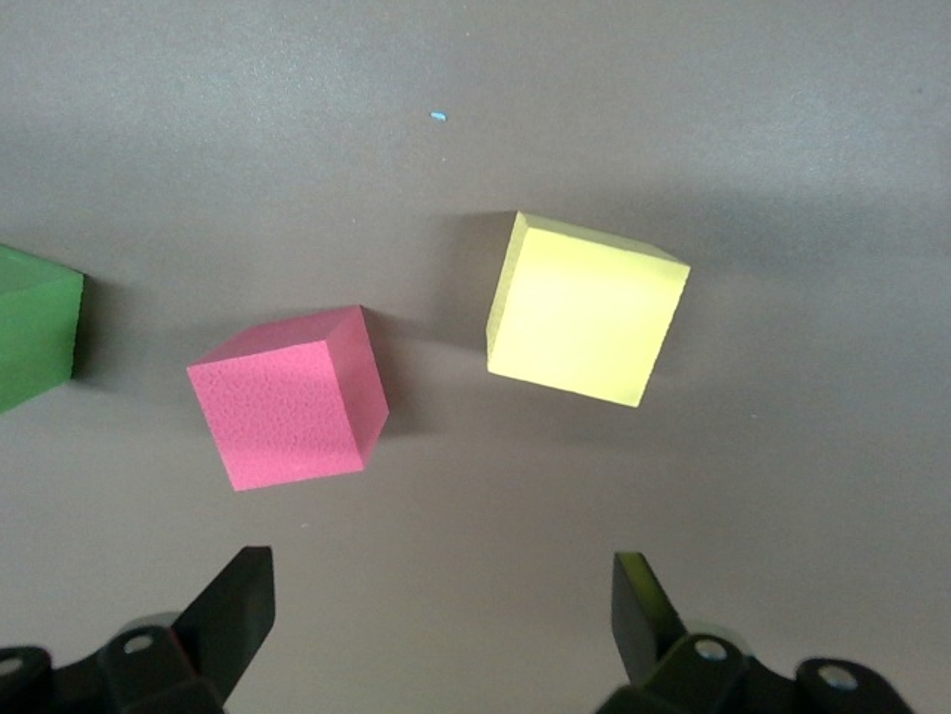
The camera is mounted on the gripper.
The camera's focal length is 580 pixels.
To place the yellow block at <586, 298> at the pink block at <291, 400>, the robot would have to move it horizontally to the left in the image.
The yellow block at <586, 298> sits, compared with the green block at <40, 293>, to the right in the photo.
